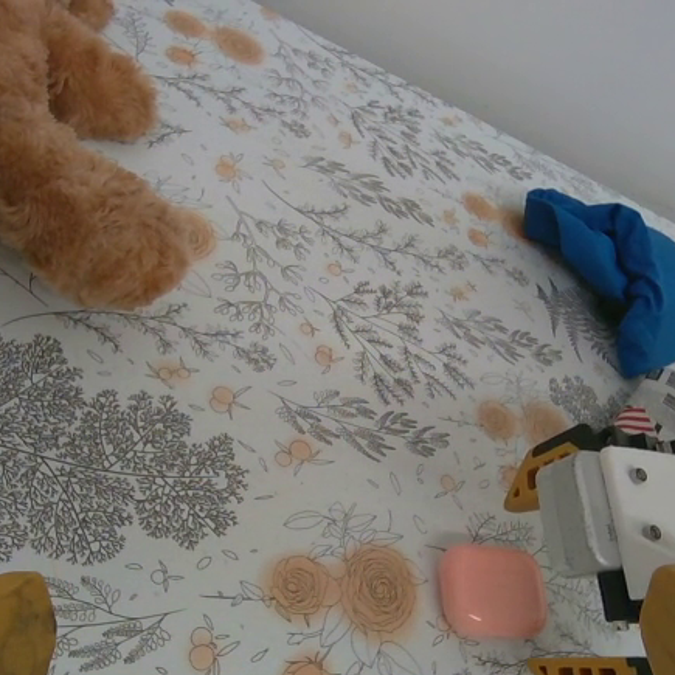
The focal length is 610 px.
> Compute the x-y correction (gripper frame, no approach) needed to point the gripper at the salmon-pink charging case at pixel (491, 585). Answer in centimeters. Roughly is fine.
right by 7 centimeters and down by 15 centimeters
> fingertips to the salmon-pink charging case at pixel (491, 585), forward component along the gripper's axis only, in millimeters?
158 millimeters
